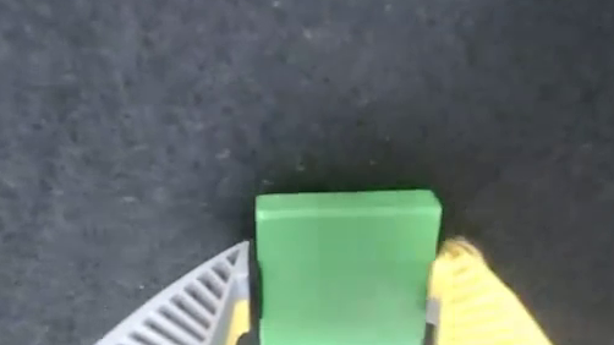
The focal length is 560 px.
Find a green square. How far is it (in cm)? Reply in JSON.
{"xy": [347, 299], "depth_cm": 11.2}
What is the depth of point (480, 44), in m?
0.099
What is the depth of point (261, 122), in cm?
10.3
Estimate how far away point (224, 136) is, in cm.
10.4
